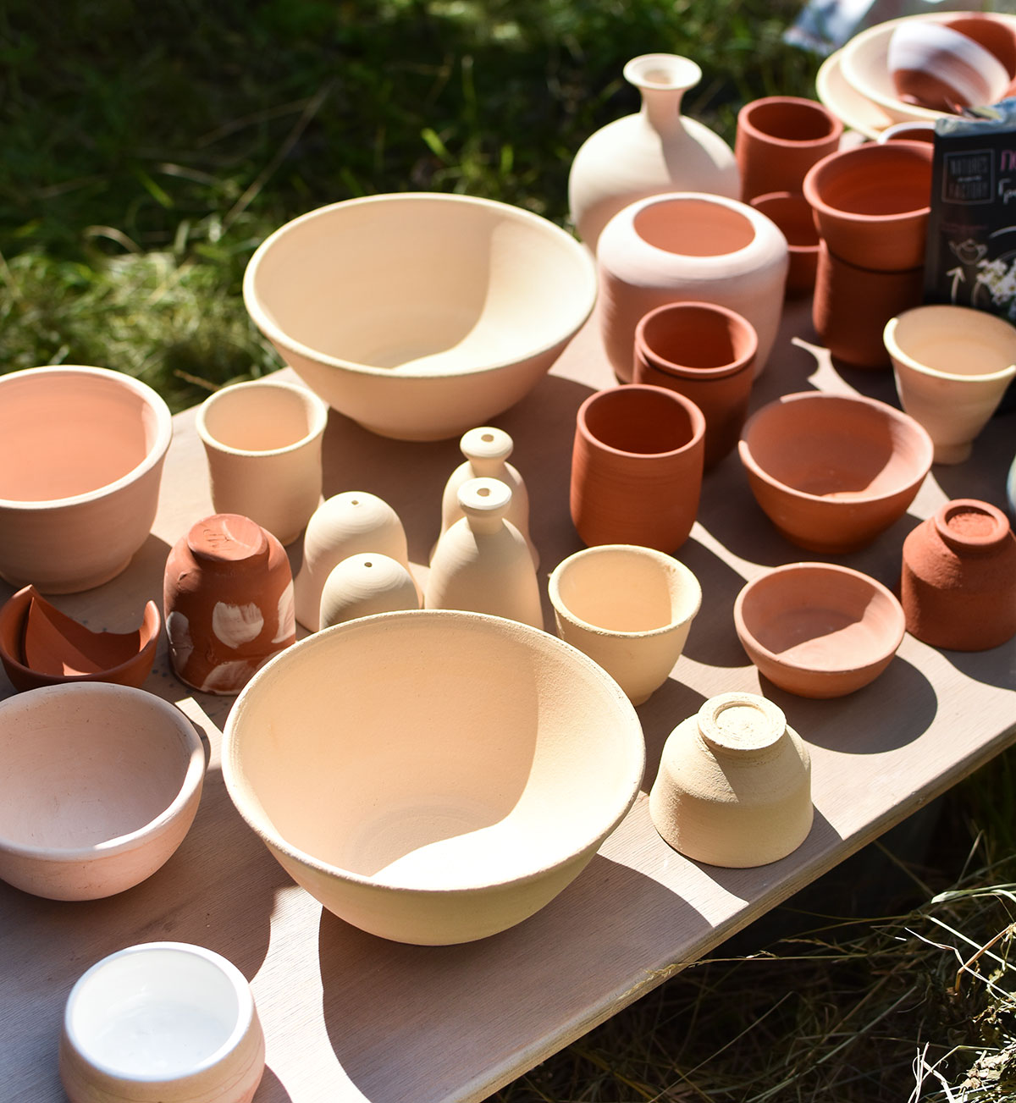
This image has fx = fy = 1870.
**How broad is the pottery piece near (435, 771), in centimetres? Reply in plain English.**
The pottery piece near (435, 771) is approximately 22.4 cm in width.

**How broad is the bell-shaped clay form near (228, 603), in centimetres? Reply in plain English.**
The bell-shaped clay form near (228, 603) is approximately 7.3 cm in width.

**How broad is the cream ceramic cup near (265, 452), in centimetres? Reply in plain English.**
The cream ceramic cup near (265, 452) is approximately 7.1 cm in width.

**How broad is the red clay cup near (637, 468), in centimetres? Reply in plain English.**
The red clay cup near (637, 468) is approximately 7.9 cm in width.

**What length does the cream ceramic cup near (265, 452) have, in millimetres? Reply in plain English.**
The object referred to as the cream ceramic cup near (265, 452) is roughly 102 mm long.

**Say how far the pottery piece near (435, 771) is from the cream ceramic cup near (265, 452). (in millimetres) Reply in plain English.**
The pottery piece near (435, 771) and the cream ceramic cup near (265, 452) sit about 228 mm from each other.

